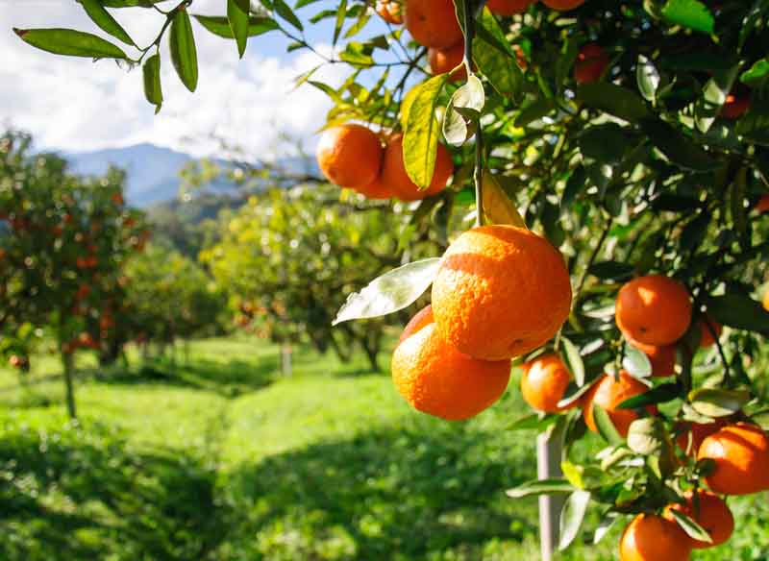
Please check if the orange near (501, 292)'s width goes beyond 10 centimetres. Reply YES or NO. NO
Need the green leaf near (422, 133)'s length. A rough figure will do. 6 centimetres
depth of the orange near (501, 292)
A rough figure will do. 50 centimetres
